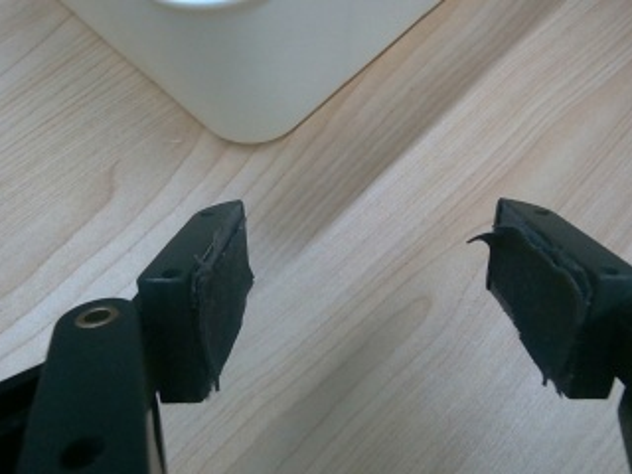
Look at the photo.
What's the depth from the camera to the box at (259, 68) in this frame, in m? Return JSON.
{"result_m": 0.138}
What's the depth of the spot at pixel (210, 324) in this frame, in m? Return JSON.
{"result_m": 0.080}
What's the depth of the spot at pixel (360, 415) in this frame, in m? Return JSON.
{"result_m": 0.141}
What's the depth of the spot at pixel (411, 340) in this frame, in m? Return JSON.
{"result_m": 0.150}
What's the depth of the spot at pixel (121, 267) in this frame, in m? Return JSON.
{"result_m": 0.166}
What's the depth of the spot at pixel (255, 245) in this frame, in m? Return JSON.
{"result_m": 0.166}
